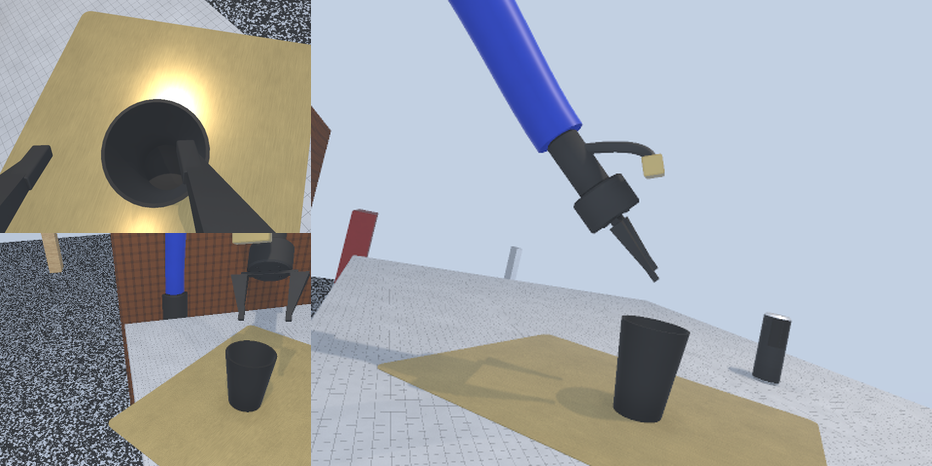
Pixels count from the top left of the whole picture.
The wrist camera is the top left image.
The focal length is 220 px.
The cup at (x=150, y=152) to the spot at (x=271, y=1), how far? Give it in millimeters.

The distance is about 1242mm.

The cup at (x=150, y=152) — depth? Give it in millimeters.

I'd say 287mm.

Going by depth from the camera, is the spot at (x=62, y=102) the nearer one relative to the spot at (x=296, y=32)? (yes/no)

yes

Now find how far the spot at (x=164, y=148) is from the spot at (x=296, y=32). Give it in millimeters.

My estimate is 1125mm.

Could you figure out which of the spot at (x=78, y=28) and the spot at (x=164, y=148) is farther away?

The spot at (x=78, y=28) lies farther out.

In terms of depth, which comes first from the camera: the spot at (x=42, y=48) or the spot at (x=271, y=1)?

The spot at (x=42, y=48) is closer.

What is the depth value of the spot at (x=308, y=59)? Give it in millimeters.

It's about 305mm away.

